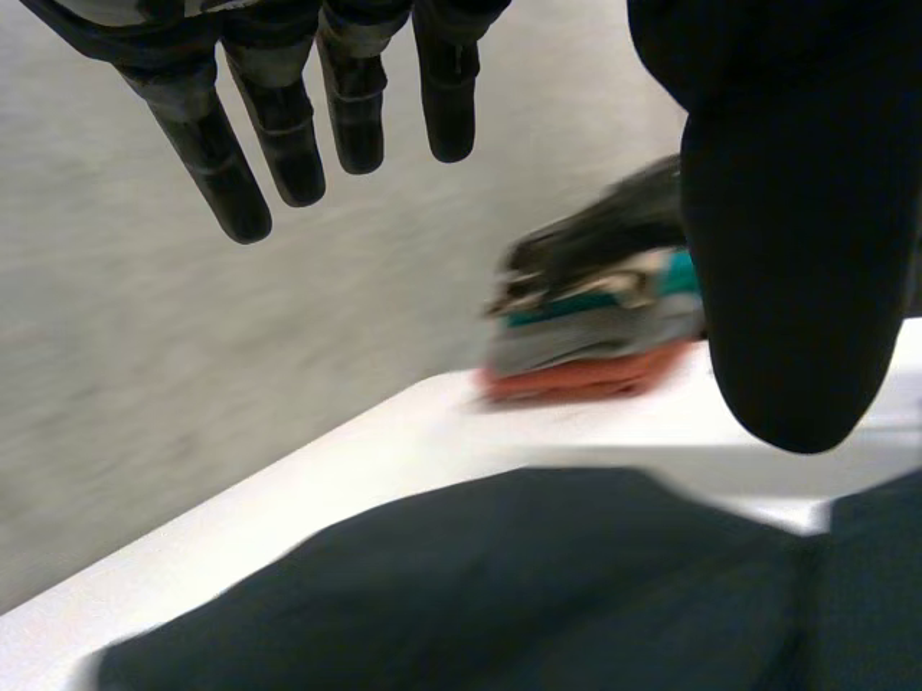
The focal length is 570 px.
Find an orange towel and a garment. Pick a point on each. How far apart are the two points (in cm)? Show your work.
Orange towel: at (584, 380), depth ≈ 60.7 cm
Garment: at (610, 331), depth ≈ 56.5 cm
Gap across the image ≈ 5.4 cm
Depth gap = 60.7 - 56.5 = 4.2 cm
Total distance = √(gap across the image² + depth gap²) = √(5.4² + 4.2²) = 6.8 cm
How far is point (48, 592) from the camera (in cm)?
54.2
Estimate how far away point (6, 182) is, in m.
0.556
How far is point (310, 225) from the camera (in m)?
0.841
